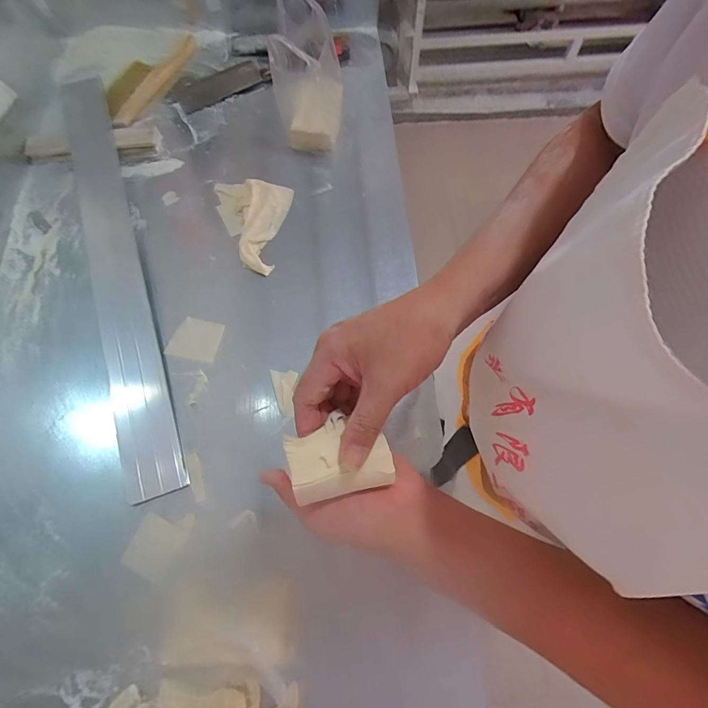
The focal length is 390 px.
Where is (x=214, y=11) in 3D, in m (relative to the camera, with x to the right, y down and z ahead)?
(-0.361, -0.887, 1.023)

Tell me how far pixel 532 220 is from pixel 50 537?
752 mm

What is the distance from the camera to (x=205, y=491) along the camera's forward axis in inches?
23.92

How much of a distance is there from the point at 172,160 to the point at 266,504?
75.9 cm

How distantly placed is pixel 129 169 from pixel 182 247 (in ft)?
0.83

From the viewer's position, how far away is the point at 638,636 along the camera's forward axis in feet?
0.81

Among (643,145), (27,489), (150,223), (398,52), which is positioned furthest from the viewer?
(398,52)

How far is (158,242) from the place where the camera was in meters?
0.79

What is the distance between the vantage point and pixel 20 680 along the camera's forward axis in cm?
52.9

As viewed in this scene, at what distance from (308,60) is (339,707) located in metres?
1.01

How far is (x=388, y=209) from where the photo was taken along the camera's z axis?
2.822 ft

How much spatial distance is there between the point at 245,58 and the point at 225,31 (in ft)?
0.41

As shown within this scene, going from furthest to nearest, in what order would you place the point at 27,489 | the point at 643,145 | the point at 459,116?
1. the point at 459,116
2. the point at 27,489
3. the point at 643,145

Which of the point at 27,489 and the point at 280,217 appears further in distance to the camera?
the point at 280,217

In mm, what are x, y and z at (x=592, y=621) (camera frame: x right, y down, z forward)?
(157, 176, 259)

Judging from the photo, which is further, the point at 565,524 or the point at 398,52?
the point at 398,52

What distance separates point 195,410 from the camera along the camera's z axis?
2.155 ft

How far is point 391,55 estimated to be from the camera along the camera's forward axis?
2003 millimetres

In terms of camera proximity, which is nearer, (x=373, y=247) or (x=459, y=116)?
(x=373, y=247)

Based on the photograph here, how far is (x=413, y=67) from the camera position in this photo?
7.075 ft

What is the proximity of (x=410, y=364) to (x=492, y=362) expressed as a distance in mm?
86

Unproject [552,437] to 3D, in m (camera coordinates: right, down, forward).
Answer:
(0.127, 0.053, 0.253)

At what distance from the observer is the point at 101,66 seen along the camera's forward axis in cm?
104.3
